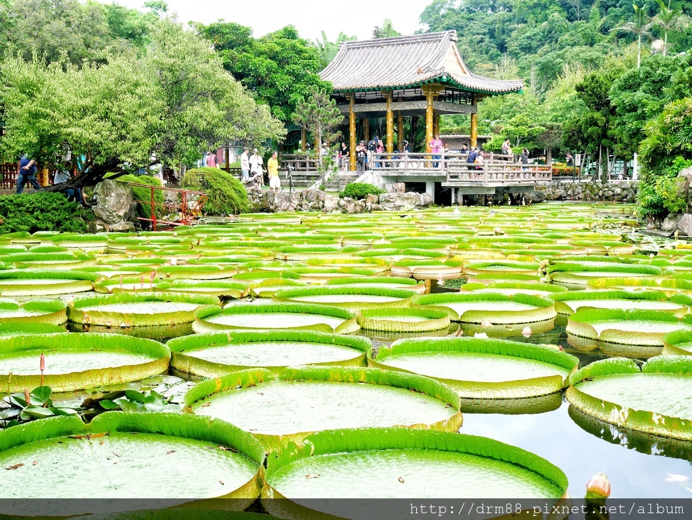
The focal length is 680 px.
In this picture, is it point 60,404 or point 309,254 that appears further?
point 309,254

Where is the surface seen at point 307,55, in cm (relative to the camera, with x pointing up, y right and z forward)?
(852, -159, 2842)

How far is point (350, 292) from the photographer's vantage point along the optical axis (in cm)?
655

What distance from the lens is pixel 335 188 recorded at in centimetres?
2700

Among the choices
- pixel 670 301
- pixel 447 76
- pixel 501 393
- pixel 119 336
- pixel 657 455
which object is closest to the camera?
pixel 657 455

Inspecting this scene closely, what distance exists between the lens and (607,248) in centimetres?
1020

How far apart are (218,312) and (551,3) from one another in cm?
6992

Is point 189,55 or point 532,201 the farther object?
point 532,201

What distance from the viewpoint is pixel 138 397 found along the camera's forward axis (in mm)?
3324

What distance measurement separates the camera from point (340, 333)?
507 centimetres

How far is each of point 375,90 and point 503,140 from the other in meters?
11.4

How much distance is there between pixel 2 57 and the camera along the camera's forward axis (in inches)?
869

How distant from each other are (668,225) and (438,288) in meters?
8.25

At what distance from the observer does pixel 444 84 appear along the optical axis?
28.0 m

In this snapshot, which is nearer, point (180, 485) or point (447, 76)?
point (180, 485)

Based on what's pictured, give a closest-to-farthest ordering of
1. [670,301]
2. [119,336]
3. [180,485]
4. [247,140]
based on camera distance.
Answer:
[180,485] → [119,336] → [670,301] → [247,140]

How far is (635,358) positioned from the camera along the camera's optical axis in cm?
456

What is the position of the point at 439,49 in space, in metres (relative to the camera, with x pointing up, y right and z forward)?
(9.59, 4.27, 31.17)

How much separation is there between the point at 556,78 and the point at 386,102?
28.3 metres

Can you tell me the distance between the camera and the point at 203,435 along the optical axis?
9.23 feet

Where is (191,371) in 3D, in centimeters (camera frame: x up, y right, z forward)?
(-66, -92, 407)

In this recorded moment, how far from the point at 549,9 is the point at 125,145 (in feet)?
208

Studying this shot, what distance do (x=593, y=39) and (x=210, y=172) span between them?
50251 millimetres
